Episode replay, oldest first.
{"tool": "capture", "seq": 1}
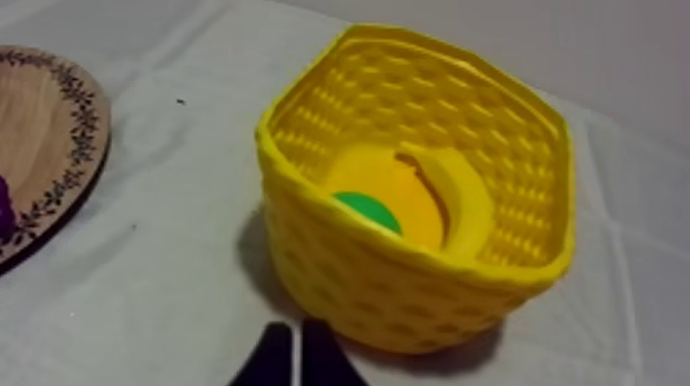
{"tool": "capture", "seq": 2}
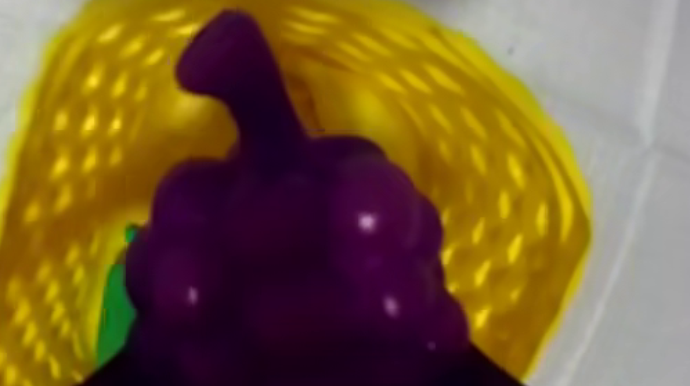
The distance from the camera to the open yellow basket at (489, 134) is 18.2 cm.
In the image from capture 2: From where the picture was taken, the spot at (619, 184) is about 27.2 cm away.
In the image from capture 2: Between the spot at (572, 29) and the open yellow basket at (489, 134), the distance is 11.3 cm.
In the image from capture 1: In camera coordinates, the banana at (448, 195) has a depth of 39.3 cm.
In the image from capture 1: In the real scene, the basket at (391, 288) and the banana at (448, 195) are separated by 15.7 cm, point to point.
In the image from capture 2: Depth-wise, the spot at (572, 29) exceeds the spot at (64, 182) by 9.5 cm.
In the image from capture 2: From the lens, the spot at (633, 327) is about 29.8 cm away.
